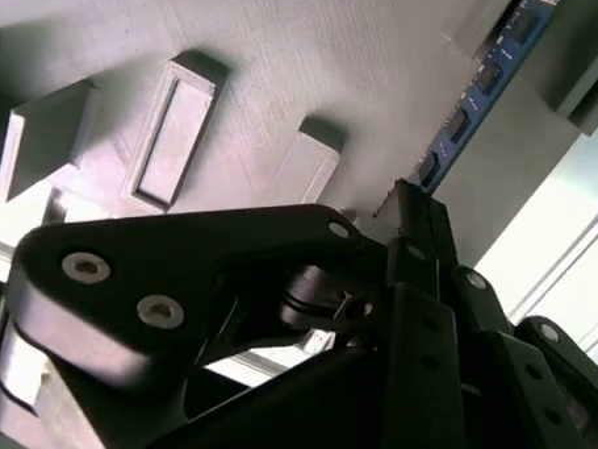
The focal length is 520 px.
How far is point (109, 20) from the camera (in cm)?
17.2
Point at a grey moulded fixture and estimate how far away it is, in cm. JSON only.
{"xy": [195, 78], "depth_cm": 17.0}
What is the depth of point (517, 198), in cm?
20.3
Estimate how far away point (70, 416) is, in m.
0.071
